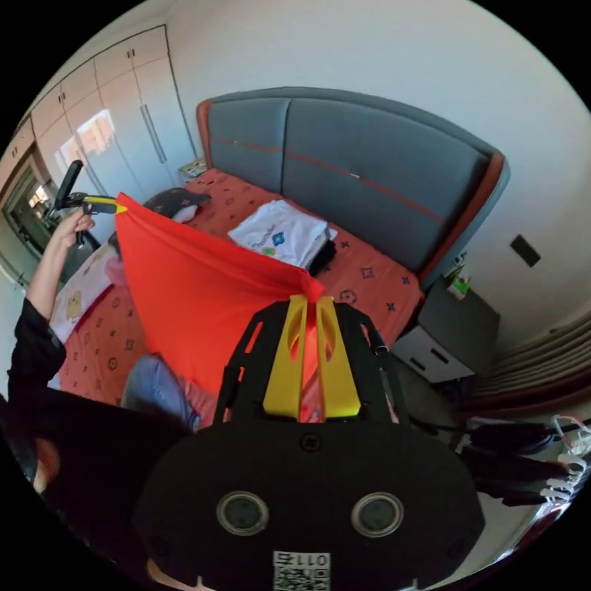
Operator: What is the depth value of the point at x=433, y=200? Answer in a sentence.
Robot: From the viewpoint of this photo, the point at x=433, y=200 is 21.3 inches away.
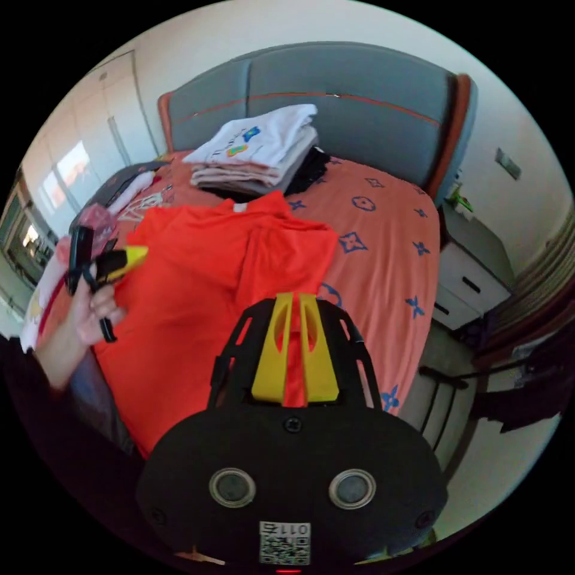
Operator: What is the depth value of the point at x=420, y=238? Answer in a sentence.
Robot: From the viewpoint of this photo, the point at x=420, y=238 is 12.5 inches away.
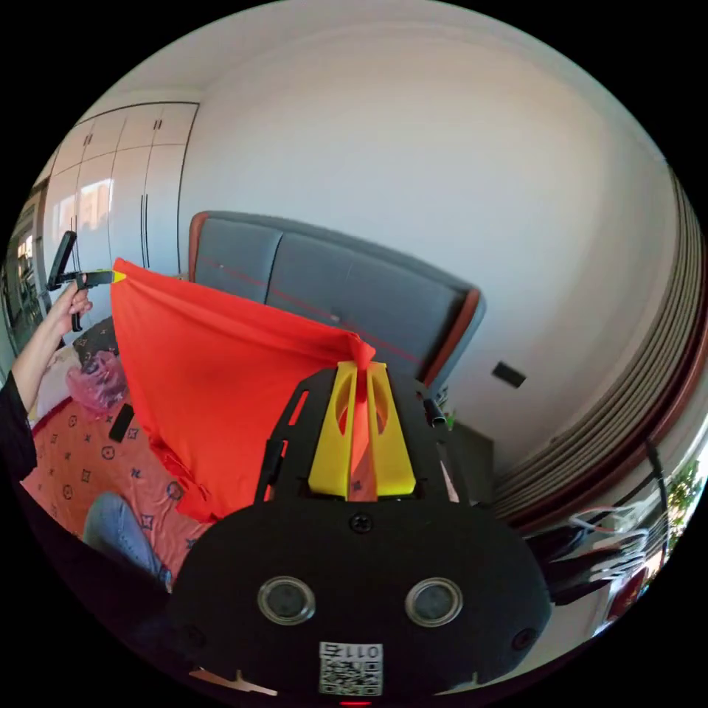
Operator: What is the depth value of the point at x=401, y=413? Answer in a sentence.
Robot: From the viewpoint of this photo, the point at x=401, y=413 is 3.3 inches away.
